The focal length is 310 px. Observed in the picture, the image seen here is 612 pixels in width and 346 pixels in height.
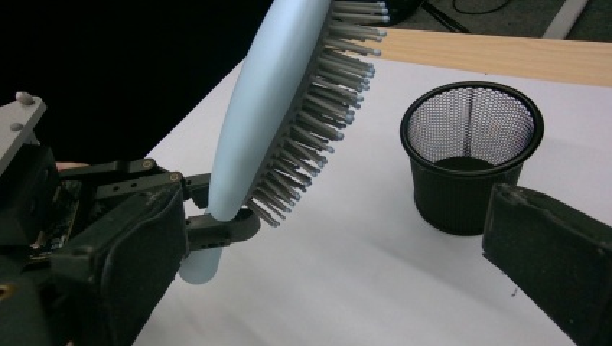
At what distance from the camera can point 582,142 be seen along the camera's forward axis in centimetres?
28.0

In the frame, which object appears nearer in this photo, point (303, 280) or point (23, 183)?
point (23, 183)

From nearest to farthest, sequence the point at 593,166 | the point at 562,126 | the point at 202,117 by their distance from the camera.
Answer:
the point at 593,166
the point at 562,126
the point at 202,117

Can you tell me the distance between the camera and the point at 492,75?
36.0 cm

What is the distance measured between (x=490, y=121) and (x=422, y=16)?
1555 millimetres

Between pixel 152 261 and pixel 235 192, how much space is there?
7.1 centimetres

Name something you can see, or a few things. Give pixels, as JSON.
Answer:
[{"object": "black mesh cup", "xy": [468, 154]}]

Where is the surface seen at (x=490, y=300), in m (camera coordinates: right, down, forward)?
(0.140, 0.098, 0.237)

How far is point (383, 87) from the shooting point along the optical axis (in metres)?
0.41

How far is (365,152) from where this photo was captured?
0.36 meters

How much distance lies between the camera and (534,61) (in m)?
0.38

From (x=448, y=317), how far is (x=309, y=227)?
0.487 ft

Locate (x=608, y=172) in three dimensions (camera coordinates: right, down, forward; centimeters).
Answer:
(25.2, 0.0, 26.0)

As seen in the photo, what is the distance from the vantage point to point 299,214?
34.3cm

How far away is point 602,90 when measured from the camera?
30.2 cm

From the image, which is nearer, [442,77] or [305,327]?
[305,327]

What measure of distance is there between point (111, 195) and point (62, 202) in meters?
0.02

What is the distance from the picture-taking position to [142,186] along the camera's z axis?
18.4 cm
